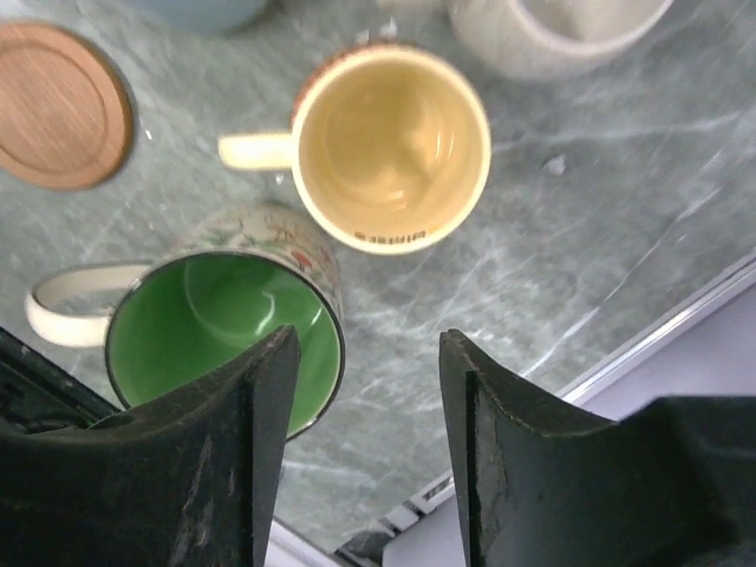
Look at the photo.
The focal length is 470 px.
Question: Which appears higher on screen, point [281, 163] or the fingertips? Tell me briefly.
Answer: In the image, point [281, 163] appears higher than the fingertips.

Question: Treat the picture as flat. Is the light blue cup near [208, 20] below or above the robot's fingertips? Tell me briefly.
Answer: The light blue cup near [208, 20] appears above the robot's fingertips in the picture.

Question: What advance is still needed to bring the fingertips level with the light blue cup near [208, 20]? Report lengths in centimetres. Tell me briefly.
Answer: Something like 18 cm.

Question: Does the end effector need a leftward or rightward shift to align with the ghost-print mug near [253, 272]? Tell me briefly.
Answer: It's left for the ghost-print mug near [253, 272].

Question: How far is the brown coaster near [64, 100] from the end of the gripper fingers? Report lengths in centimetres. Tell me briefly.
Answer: About 24 cm straight-line.

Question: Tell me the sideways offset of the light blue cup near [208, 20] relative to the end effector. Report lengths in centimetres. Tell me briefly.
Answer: 9 cm to the left, approximately.

